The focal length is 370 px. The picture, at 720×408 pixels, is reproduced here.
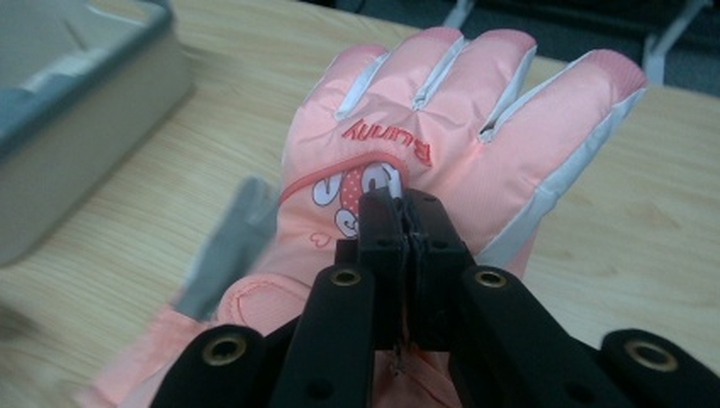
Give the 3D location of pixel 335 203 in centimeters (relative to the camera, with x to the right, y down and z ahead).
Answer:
(-0.9, -0.1, 14.4)

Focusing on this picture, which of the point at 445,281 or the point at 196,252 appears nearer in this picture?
the point at 445,281

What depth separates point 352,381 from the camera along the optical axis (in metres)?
0.05

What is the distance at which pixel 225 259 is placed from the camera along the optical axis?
0.27 meters

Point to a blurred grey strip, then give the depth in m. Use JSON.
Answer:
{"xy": [228, 247], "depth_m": 0.280}

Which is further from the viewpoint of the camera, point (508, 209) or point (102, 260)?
point (102, 260)

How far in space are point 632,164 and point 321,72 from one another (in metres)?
0.32

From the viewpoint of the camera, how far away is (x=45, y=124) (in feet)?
0.84

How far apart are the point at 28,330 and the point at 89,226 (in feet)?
0.27

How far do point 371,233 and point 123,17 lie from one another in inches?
16.73

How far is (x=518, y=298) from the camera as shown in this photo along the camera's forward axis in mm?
66

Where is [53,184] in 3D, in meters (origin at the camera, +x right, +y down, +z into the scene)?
(-0.235, -0.016, 0.281)

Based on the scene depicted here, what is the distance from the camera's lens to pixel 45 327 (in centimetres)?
25.5

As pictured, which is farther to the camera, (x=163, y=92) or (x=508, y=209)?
(x=163, y=92)

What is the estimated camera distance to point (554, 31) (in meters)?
1.44

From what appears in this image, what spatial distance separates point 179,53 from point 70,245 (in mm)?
195

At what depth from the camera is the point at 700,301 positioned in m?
0.26

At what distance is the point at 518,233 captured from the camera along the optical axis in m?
0.12
